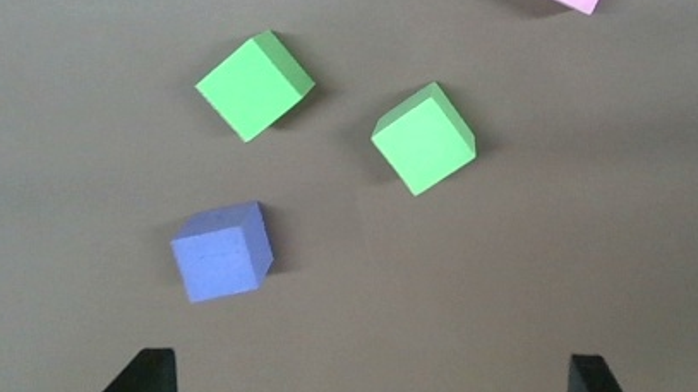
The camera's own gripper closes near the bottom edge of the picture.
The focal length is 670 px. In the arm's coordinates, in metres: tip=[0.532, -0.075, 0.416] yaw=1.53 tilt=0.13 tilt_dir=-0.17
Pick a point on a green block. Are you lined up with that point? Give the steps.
Green block: at (422, 137)
Going straight down, the gripper lands at: (409, 115)
Offset right in the image ≈ 0.010 m
Offset up in the image ≈ -0.018 m
Image right, in the arm's axes = (cos(yaw), sin(yaw)) = (cos(1.53), sin(1.53)) = (0.041, 0.999)
Image up, in the arm's axes = (-sin(yaw), cos(yaw)) = (-0.999, 0.041)
Move = offset right × image right + offset up × image up = 0.010 × (0.041, 0.999) + (-0.018) × (-0.999, 0.041) = (0.018, 0.009) m
New position = tip + move = (0.532, -0.075) + (0.018, 0.009) = (0.550, -0.066) m
Distance to move = √(0.018² + 0.009²) = 0.02012 m
Lined up (within 0.02 m)? 0.02012 ≥ 0.02, so no
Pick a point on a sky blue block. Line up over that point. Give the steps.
Sky blue block: at (222, 249)
Going straight down, the gripper lands at: (409, 115)
Offset right in the image ≈ -0.159 m
Offset up in the image ≈ -0.114 m
Image right, in the arm's axes = (cos(yaw), sin(yaw)) = (cos(1.53), sin(1.53)) = (0.041, 0.999)
Image up, in the arm's axes = (-sin(yaw), cos(yaw)) = (-0.999, 0.041)
Move = offset right × image right + offset up × image up = -0.159 × (0.041, 0.999) + (-0.114) × (-0.999, 0.041) = (0.107, -0.164) m
New position = tip + move = (0.532, -0.075) + (0.107, -0.164) = (0.639, -0.239) m
Distance to move = √(0.107² + (-0.164)²) = 0.196 m
Lined up before the move (within 0.02 m)? 0.196 ≥ 0.02, so no
